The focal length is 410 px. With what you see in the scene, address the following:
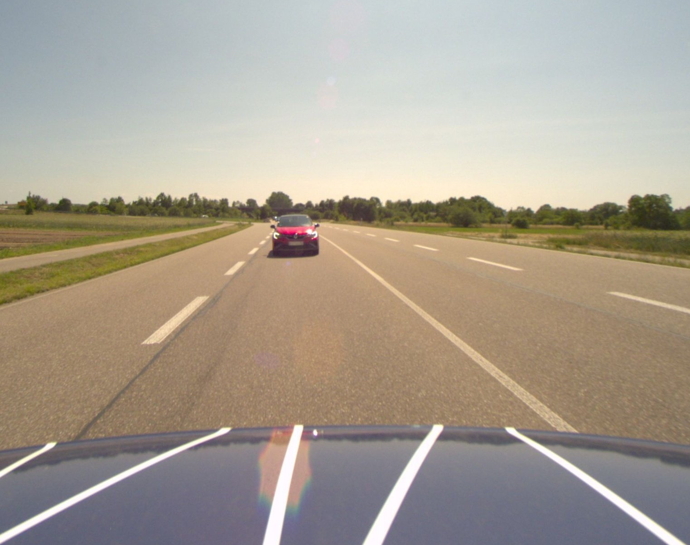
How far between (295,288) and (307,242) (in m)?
8.07

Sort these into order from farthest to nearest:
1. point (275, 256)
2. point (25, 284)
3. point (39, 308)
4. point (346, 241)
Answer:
point (346, 241), point (275, 256), point (25, 284), point (39, 308)

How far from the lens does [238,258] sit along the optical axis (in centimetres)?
1610

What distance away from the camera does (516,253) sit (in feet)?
53.4

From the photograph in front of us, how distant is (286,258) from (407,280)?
6460 mm

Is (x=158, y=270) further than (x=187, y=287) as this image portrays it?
Yes

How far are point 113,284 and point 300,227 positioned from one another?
353 inches

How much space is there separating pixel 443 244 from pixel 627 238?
577 inches

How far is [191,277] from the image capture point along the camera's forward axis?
1141 centimetres

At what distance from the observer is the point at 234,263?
14.4m

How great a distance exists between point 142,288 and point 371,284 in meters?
5.64

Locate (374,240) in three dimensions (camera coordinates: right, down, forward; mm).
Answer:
(1617, -1920, 24395)

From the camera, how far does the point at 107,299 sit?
8.56 metres

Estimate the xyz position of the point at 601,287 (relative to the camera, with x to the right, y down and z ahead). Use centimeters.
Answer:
(521, 25, 927)

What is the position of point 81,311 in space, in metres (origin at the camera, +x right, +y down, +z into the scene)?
(-5.04, 0.75, 7.48)

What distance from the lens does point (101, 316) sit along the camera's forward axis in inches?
276

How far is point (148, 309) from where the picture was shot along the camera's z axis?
7.52 metres

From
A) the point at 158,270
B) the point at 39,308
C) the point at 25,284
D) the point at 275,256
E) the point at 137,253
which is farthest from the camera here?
the point at 137,253

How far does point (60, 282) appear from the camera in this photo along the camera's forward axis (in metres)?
10.7

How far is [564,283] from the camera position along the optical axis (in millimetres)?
9744

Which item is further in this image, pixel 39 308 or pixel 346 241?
pixel 346 241

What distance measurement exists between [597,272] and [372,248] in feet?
30.4

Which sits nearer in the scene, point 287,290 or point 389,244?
point 287,290
